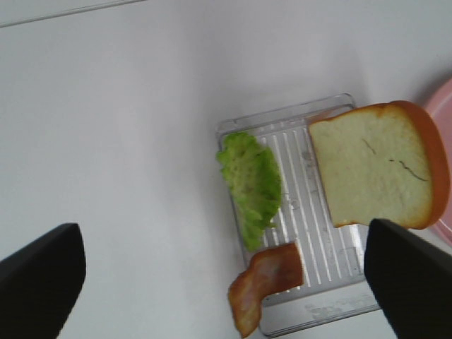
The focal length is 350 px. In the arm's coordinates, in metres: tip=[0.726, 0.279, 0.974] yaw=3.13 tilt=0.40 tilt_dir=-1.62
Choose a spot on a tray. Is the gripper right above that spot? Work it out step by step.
Tray: at (335, 292)
Where the gripper would land: (216, 191)
Offset right in the picture: about 0.124 m
Offset up in the picture: about -0.102 m
Picture right, in the arm's axes = (cos(yaw), sin(yaw)) = (cos(3.13), sin(3.13)) = (-1.000, 0.012)
Picture up, in the arm's axes = (-sin(yaw), cos(yaw)) = (-0.012, -1.000)
Move = offset right * picture right + offset up * picture up = 0.124 * (-1.000, 0.012) + (-0.102) * (-0.012, -1.000) = (-0.123, 0.103) m
New position = tip + move = (0.726, 0.279) + (-0.123, 0.103) = (0.603, 0.382) m
Distance to move = sqrt((-0.123)^2 + 0.103^2) = 0.160 m
Lined up (within 0.02 m)? 0.160 >= 0.02, so no
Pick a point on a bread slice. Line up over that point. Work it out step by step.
Bread slice: at (380, 153)
Where the gripper would land: (216, 191)
Offset right in the picture: about 0.127 m
Offset up in the picture: about 0.039 m
Picture right, in the arm's axes = (cos(yaw), sin(yaw)) = (cos(3.13), sin(3.13)) = (-1.000, 0.012)
Picture up, in the arm's axes = (-sin(yaw), cos(yaw)) = (-0.012, -1.000)
Move = offset right * picture right + offset up * picture up = 0.127 * (-1.000, 0.012) + 0.039 * (-0.012, -1.000) = (-0.127, -0.037) m
New position = tip + move = (0.726, 0.279) + (-0.127, -0.037) = (0.599, 0.242) m
Distance to move = sqrt((-0.127)^2 + (-0.037)^2) = 0.132 m
Lined up before the move (within 0.02 m)? 0.132 >= 0.02, so no
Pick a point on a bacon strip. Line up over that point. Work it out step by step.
Bacon strip: at (273, 272)
Where the gripper would land: (216, 191)
Offset right in the picture: about 0.059 m
Offset up in the picture: about -0.079 m
Picture right, in the arm's axes = (cos(yaw), sin(yaw)) = (cos(3.13), sin(3.13)) = (-1.000, 0.012)
Picture up, in the arm's axes = (-sin(yaw), cos(yaw)) = (-0.012, -1.000)
Move = offset right * picture right + offset up * picture up = 0.059 * (-1.000, 0.012) + (-0.079) * (-0.012, -1.000) = (-0.058, 0.080) m
New position = tip + move = (0.726, 0.279) + (-0.058, 0.080) = (0.668, 0.359) m
Distance to move = sqrt((-0.058)^2 + 0.080^2) = 0.099 m
Lined up before the move (within 0.02 m)? 0.099 >= 0.02, so no
